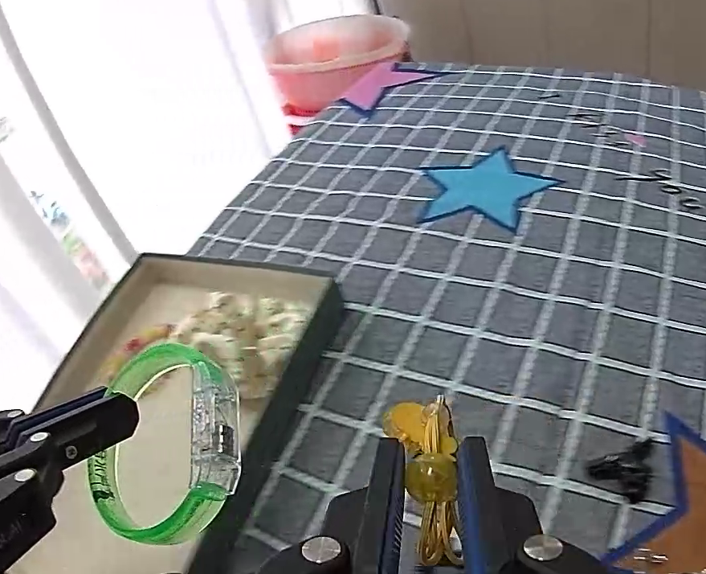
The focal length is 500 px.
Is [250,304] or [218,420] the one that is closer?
[218,420]

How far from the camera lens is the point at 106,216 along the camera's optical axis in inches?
30.08

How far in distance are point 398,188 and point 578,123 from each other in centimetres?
21.2

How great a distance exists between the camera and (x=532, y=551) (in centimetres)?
6.9

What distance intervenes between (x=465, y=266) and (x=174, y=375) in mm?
233

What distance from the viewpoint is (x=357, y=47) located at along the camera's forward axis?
1274 mm

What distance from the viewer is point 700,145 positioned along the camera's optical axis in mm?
397

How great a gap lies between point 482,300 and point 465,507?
255 mm

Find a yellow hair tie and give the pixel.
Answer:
(432, 477)

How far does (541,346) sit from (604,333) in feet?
0.14

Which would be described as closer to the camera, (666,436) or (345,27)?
(666,436)

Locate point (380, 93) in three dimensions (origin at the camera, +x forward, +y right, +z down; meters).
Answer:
(0.621, 0.030, -0.257)

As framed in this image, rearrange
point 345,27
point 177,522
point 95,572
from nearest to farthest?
point 177,522
point 95,572
point 345,27

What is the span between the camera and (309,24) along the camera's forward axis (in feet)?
4.16

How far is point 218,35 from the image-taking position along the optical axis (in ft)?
2.96

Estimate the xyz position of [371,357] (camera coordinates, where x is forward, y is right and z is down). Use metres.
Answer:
(0.323, 0.012, 0.046)

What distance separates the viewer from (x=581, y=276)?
322mm

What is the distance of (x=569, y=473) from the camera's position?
0.23 m
